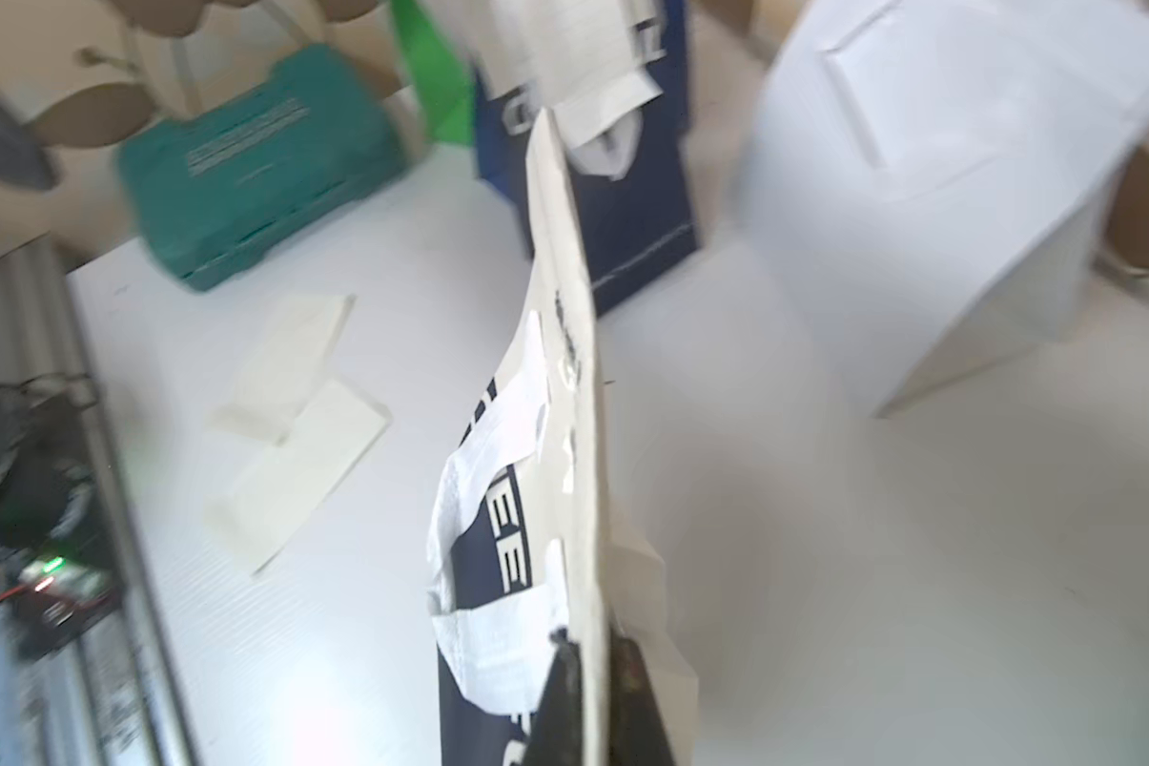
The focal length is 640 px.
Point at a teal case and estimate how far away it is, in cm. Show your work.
Location: (235, 176)
Edges: (139, 229), (378, 102)
Span in pixels = sqrt((378 - 139)^2 + (229 - 102)^2) = 271 px
Actual span ≈ 24.5 cm
Depth = focal length * actual span / span in pixels = 640 * 24.5 / 271 = 57.9 cm
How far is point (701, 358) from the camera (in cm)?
50.6
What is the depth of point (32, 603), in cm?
45.5
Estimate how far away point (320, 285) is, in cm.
59.5
